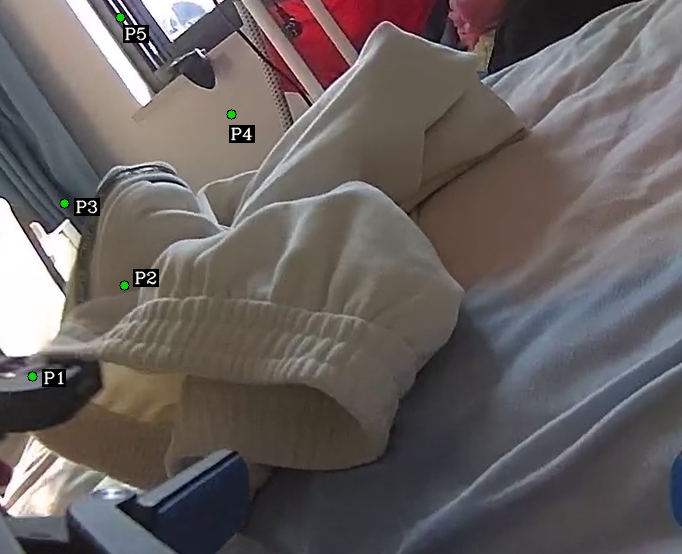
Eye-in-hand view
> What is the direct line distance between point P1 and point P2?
0.09 m
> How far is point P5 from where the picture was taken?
1.85 m
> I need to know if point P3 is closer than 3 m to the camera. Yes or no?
yes
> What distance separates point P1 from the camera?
0.31 m
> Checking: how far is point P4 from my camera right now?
1.82 m
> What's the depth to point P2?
0.39 m
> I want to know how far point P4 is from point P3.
0.62 m
